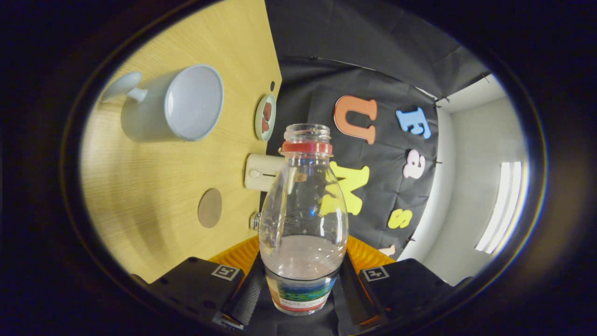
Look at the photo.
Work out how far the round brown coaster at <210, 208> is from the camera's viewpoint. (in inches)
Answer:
11.1
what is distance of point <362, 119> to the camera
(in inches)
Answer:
32.8
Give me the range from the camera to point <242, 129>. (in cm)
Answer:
40.2
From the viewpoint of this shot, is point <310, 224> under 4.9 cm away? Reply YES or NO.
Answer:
NO
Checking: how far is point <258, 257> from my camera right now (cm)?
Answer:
8.9
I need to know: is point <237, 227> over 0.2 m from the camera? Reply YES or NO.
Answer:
YES
